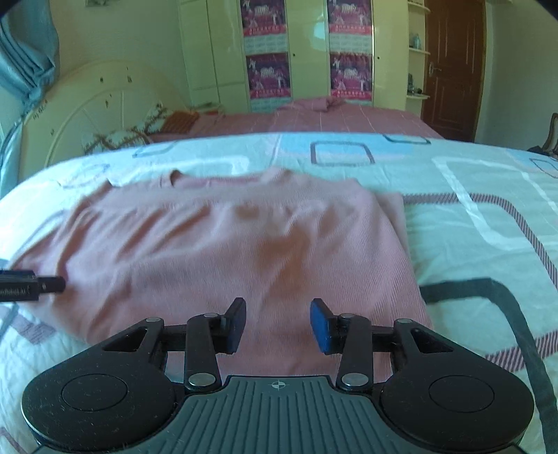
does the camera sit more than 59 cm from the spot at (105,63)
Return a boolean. true
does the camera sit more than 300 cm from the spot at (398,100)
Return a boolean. false
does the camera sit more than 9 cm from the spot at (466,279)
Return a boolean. true
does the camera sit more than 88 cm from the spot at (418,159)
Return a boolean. false
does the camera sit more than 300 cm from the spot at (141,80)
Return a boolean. false
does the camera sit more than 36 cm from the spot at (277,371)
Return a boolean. false
